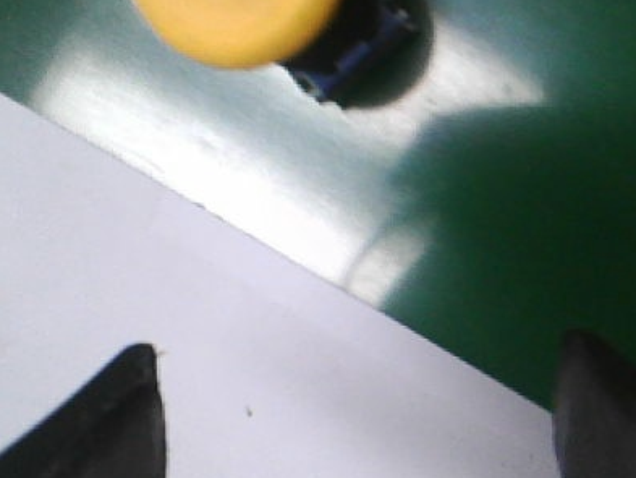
How much farther into the scene does point (89, 274) lie than point (196, 88) in mm? Leave out the unit.
Answer:
88
Figure out whether point (138, 110) or point (423, 410) is nearer the camera.
Answer:
point (138, 110)
Quick one: depth of point (314, 127) in mm? Leave out the unit.
Answer:
201
